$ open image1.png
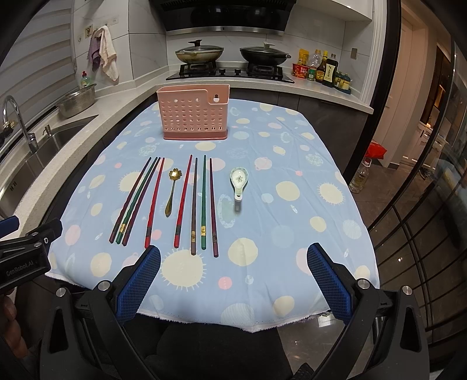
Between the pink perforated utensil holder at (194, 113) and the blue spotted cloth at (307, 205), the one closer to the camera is the blue spotted cloth.
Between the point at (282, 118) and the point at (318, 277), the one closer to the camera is the point at (318, 277).
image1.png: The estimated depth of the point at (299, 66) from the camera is 100.7 centimetres.
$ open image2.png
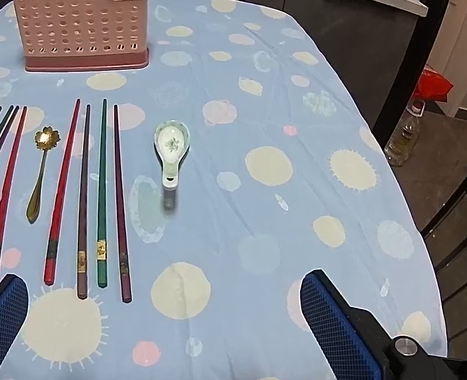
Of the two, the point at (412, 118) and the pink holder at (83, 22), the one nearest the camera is the pink holder at (83, 22).
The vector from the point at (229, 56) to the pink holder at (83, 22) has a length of 22.7 centimetres.
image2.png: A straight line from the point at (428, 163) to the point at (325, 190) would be 168.4 centimetres long.
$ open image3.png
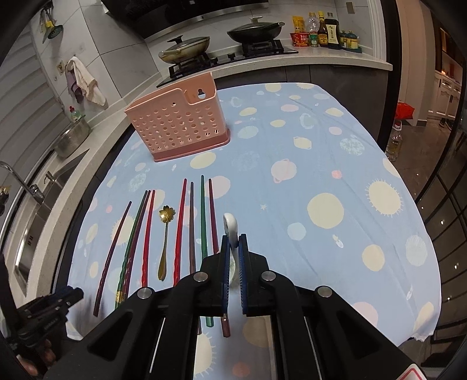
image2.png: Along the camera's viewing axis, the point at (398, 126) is 142.3 centimetres out.
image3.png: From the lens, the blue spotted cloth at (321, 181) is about 24.8 centimetres away.
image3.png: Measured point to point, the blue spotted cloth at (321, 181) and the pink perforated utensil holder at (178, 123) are 27.2 centimetres apart.
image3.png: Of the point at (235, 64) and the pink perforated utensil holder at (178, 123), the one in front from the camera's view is the pink perforated utensil holder at (178, 123).
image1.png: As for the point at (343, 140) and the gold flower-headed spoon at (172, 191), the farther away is the point at (343, 140).
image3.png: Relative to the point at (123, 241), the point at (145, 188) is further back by 6.9 centimetres.
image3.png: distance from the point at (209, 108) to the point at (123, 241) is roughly 28.5 centimetres
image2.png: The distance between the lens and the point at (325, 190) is 34.7 centimetres.
